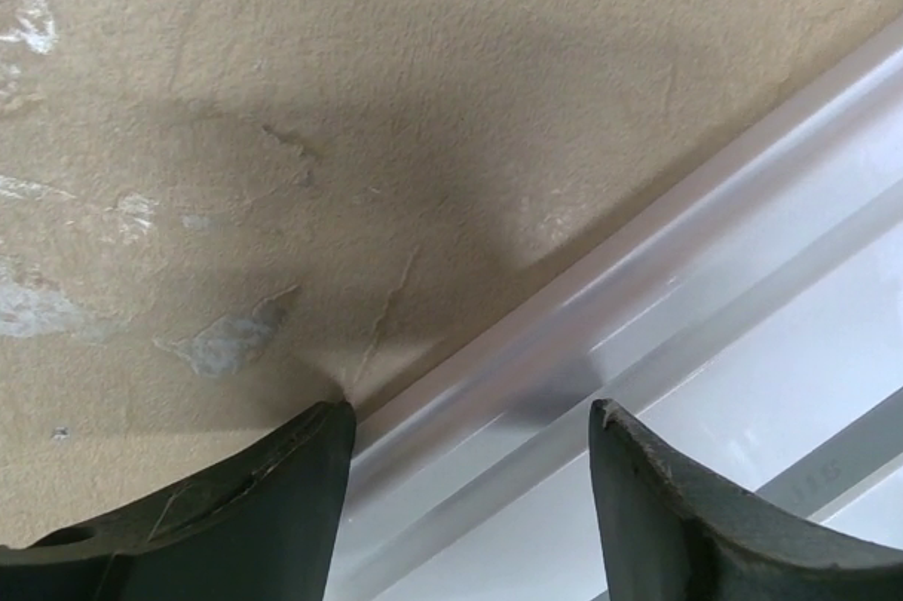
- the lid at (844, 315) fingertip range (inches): 4.1
